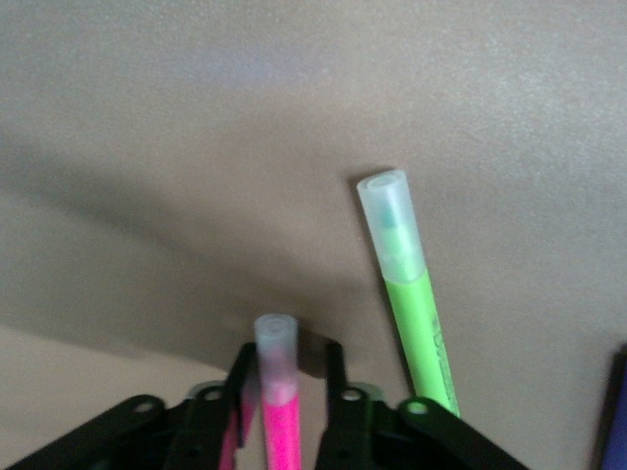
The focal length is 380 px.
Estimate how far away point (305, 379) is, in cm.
16.1
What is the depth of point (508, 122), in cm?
11.4
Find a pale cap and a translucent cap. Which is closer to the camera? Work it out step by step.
Pale cap: pixel (279, 393), depth ≈ 15.5 cm
Translucent cap: pixel (394, 235), depth ≈ 12.3 cm
Depths: 12.3 < 15.5
Closer to the camera: translucent cap
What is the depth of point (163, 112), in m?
0.12
